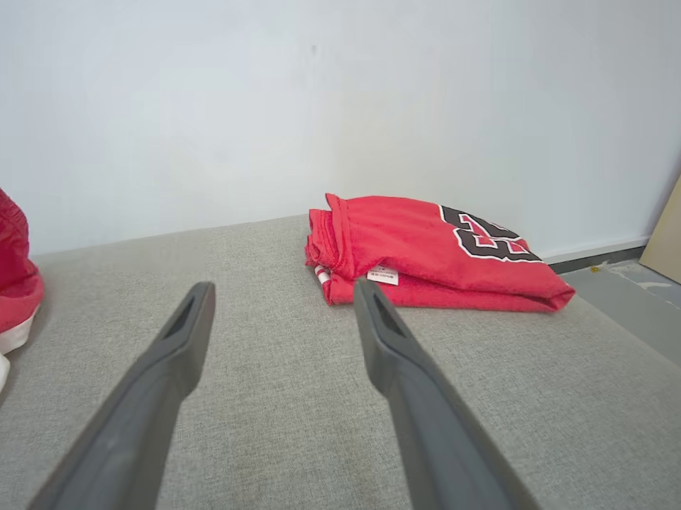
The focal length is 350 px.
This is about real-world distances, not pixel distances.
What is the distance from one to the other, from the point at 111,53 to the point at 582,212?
3.276 ft

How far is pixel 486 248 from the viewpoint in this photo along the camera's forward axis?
0.33m

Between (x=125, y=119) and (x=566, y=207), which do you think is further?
(x=566, y=207)

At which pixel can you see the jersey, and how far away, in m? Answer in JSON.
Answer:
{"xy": [431, 255], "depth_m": 0.310}

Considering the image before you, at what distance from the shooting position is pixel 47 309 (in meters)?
0.26

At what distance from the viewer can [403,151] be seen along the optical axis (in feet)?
2.15

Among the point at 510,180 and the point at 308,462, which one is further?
the point at 510,180

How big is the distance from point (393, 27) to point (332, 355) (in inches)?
20.99

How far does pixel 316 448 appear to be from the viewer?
0.606 feet

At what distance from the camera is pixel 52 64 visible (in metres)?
0.42

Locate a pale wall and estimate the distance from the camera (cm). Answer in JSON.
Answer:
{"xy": [267, 106], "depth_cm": 54.2}

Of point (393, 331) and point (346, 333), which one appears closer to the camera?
point (393, 331)

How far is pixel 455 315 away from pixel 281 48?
1.507 feet

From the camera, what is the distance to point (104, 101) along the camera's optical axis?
1.514 feet

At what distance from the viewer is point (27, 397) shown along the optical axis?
19.2 cm

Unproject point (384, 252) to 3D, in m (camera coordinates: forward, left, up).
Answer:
(0.299, -0.036, 0.002)

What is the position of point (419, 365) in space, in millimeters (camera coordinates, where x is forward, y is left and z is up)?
(79, -17, -24)

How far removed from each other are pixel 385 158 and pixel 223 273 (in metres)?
0.43

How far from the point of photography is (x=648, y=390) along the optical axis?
23.6 cm
